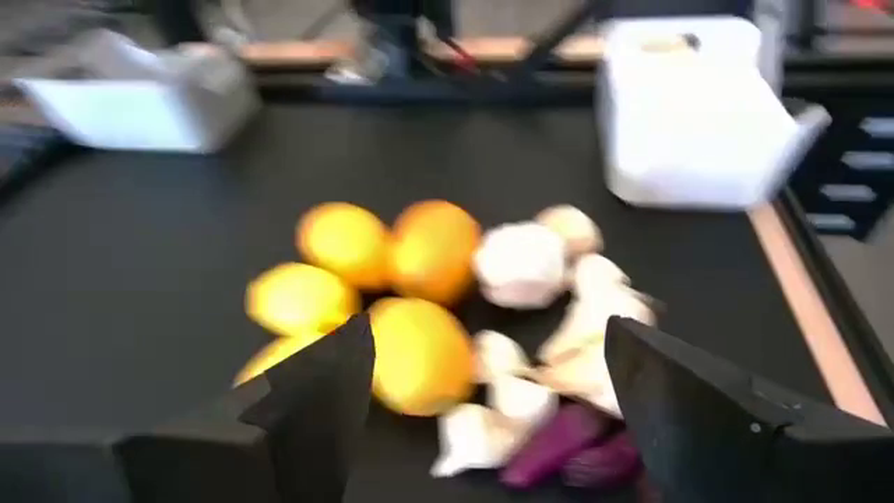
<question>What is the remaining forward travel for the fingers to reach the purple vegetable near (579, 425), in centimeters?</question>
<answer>8.5 centimeters along the approach axis.</answer>
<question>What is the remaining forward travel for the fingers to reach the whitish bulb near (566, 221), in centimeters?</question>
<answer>21.0 centimeters along the approach axis.</answer>
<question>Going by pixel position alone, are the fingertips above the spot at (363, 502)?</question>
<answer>Yes.</answer>
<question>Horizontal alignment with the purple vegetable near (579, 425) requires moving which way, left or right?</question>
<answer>Right, that's it.</answer>
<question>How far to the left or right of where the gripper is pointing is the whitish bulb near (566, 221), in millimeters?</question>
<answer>Looks like 70 millimeters right.</answer>
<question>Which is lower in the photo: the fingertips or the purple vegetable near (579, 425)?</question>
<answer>In the photo, the purple vegetable near (579, 425) appears lower than the fingertips.</answer>
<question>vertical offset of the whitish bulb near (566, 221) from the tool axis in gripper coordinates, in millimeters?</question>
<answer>It's 29 millimeters down in the gripper's frame.</answer>
